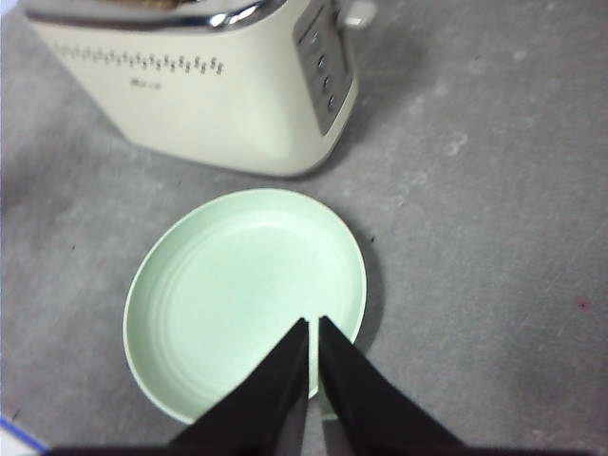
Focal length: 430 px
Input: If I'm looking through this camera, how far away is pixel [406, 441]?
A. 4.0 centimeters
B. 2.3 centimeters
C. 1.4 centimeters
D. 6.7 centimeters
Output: D. 6.7 centimeters
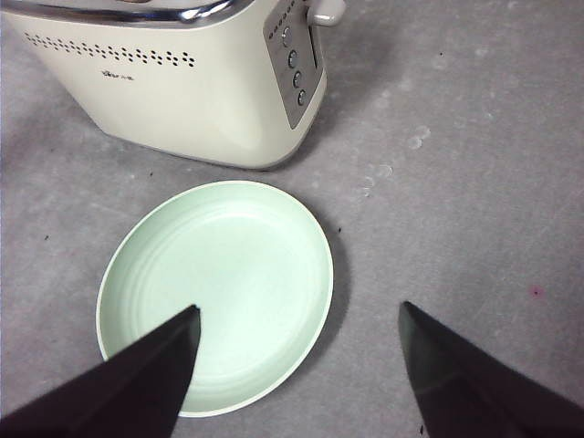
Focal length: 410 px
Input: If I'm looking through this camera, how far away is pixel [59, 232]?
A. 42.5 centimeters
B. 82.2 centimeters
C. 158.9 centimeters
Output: A. 42.5 centimeters
